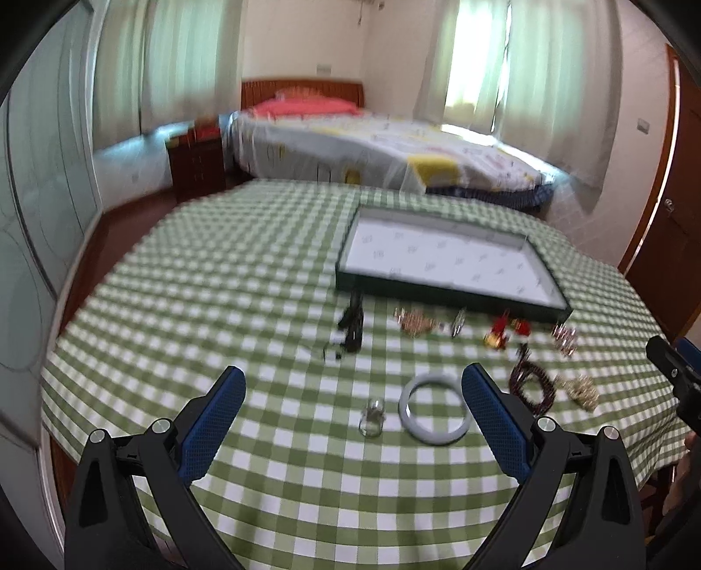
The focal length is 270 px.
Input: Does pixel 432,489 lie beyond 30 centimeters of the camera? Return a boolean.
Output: False
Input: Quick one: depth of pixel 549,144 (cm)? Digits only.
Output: 118.5
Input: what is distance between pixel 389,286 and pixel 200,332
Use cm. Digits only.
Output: 21.9
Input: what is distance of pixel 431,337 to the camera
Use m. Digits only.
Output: 0.282
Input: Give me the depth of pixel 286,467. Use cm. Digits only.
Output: 16.9
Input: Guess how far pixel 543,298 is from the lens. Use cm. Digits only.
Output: 35.0
